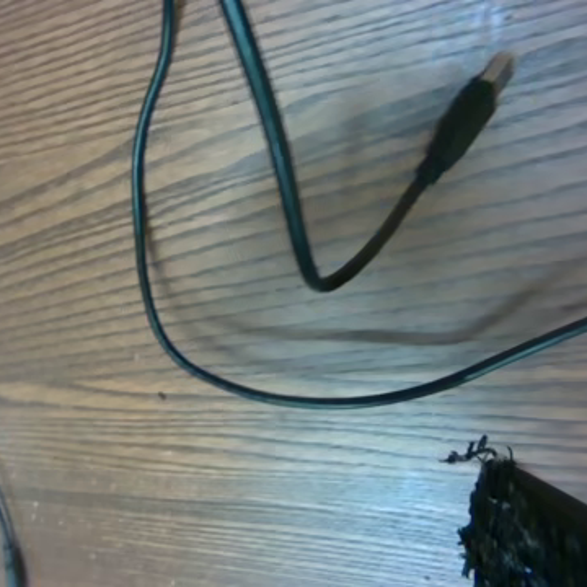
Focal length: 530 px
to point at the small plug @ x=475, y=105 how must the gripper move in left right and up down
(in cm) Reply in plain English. I'd say 8.8 centimeters to the right and 5.4 centimeters up.
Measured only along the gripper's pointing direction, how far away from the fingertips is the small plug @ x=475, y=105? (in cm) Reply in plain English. Still 12.1 centimeters.
